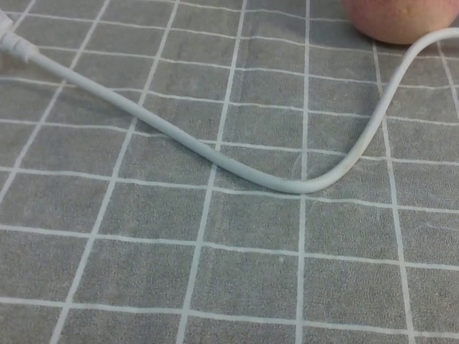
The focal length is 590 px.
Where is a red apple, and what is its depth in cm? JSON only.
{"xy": [395, 14], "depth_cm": 38.6}
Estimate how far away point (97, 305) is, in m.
0.246
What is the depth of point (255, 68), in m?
0.382
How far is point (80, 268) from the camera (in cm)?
25.7
